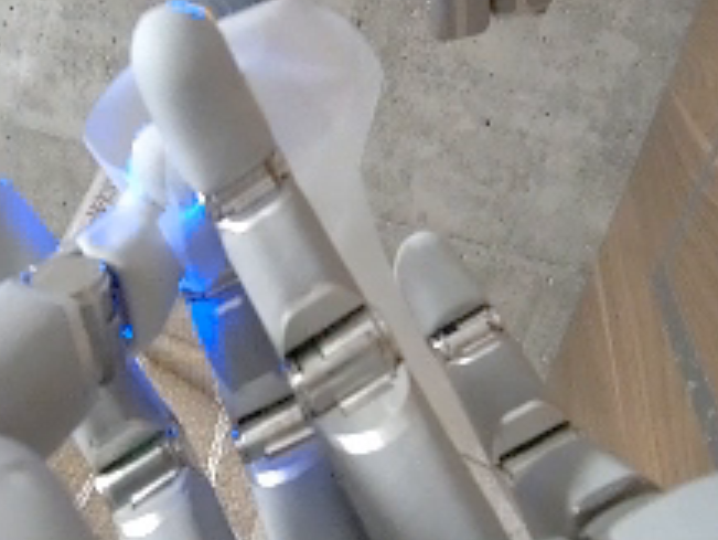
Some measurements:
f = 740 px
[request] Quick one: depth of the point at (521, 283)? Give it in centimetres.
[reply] 90.4cm
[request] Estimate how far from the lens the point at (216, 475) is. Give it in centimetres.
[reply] 68.0cm
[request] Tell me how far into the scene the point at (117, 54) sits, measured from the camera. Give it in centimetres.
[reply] 88.5cm
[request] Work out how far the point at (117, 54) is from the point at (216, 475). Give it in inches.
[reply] 19.0in
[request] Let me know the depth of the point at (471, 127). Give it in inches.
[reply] 33.6in
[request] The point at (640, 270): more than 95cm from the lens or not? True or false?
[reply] false
